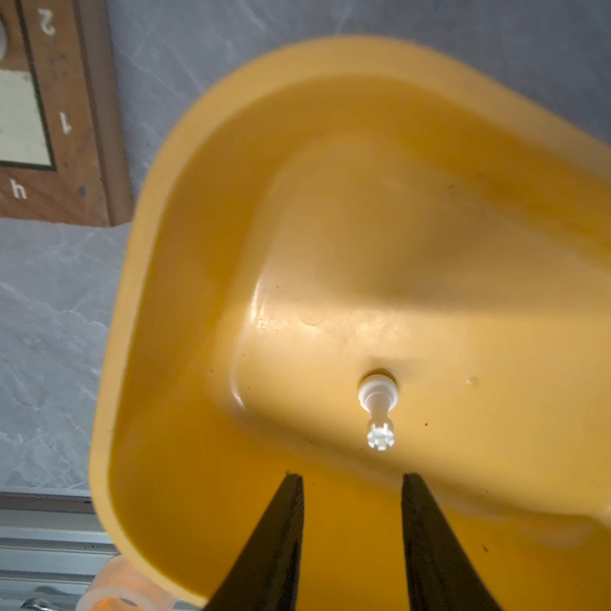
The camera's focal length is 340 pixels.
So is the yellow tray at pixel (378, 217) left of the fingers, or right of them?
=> Right
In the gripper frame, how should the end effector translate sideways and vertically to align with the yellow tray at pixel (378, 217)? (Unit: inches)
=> Right: 0.5 in / up: 2.1 in
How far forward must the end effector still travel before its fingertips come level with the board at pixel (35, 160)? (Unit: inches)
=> Approx. 2.4 in
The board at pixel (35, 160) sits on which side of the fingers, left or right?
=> Left
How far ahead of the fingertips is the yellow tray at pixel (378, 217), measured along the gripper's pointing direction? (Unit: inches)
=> Approx. 2.6 in
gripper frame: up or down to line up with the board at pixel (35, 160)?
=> Up
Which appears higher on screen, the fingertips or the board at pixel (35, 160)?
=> The board at pixel (35, 160)
